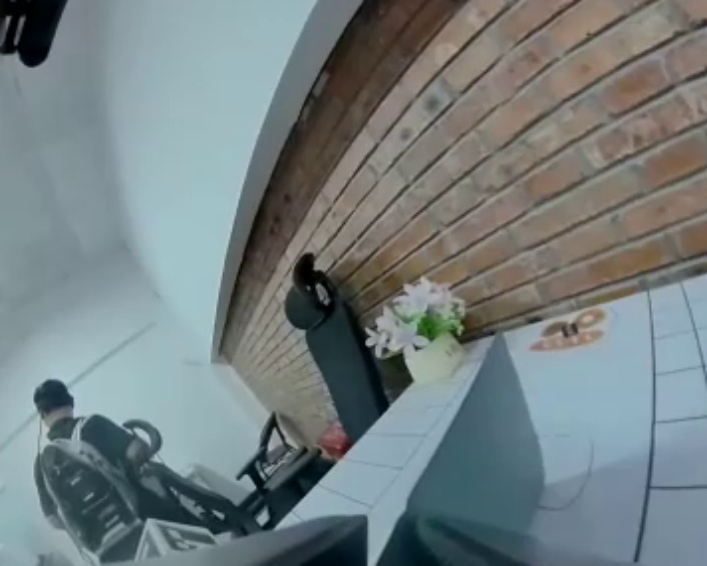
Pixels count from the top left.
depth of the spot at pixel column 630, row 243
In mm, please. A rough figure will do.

378

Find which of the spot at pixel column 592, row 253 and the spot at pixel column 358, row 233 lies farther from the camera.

spot at pixel column 358, row 233

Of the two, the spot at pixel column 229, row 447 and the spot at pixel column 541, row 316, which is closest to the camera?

spot at pixel column 541, row 316

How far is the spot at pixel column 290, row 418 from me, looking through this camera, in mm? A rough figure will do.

2351

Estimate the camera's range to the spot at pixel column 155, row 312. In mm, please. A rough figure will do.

2967

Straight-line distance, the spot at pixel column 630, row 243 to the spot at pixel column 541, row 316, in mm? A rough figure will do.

227

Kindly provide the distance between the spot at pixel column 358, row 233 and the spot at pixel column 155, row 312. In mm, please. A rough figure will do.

3032

